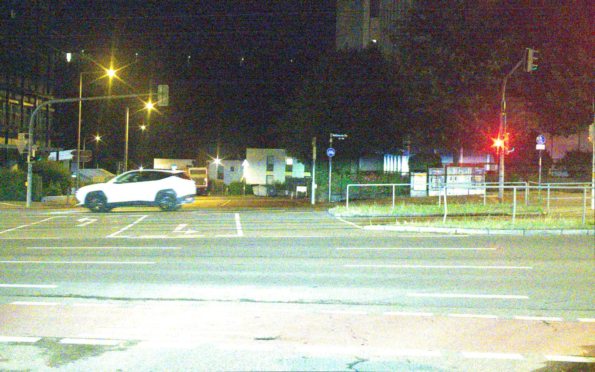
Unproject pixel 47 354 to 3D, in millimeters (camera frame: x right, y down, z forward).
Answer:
(-2055, 1418, 8787)

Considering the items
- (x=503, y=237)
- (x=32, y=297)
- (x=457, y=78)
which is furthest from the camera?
(x=457, y=78)

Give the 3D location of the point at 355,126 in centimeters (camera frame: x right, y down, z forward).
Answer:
(329, -303, 5824)

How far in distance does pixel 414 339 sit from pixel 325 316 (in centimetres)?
179

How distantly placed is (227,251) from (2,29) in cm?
4778

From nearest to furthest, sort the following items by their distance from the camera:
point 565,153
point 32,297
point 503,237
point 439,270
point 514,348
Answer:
point 514,348, point 32,297, point 439,270, point 503,237, point 565,153

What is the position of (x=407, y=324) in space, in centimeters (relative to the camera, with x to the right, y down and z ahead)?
(116, 146, 1096)

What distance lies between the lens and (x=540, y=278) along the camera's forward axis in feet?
51.2

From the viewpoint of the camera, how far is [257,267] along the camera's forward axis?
1678 cm

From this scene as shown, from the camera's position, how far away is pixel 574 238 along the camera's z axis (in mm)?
22264

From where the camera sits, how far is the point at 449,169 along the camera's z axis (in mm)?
52642

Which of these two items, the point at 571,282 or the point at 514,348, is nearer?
the point at 514,348

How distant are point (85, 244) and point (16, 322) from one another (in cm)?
1119

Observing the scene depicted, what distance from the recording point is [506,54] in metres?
51.4

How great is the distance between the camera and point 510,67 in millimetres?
50800

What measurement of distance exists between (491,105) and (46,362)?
145ft

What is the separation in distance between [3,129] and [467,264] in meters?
50.7

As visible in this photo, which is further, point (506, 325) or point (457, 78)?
point (457, 78)

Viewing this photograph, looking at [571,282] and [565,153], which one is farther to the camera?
[565,153]

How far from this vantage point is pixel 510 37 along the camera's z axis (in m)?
56.6

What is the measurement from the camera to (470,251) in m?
20.0

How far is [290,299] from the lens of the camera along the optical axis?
507 inches

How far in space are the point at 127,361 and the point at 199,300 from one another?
4.09 metres
